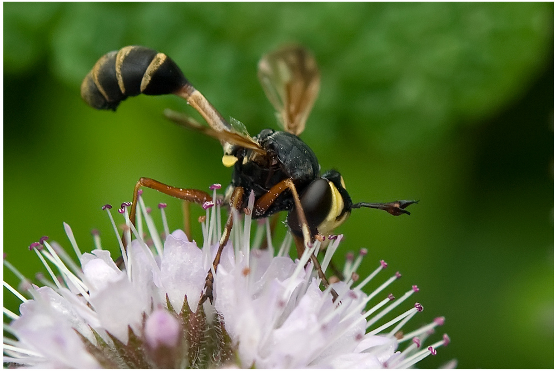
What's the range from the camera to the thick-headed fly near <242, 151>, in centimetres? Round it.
I'd estimate 4 cm.

